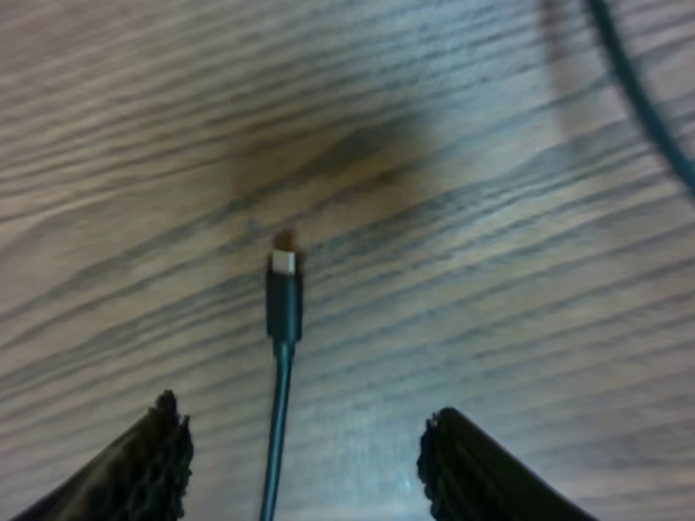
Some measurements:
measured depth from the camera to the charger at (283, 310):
140 mm
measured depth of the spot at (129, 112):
131 mm
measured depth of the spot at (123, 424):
157 mm
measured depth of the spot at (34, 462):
163 mm
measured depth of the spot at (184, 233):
139 mm
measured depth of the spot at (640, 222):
133 mm
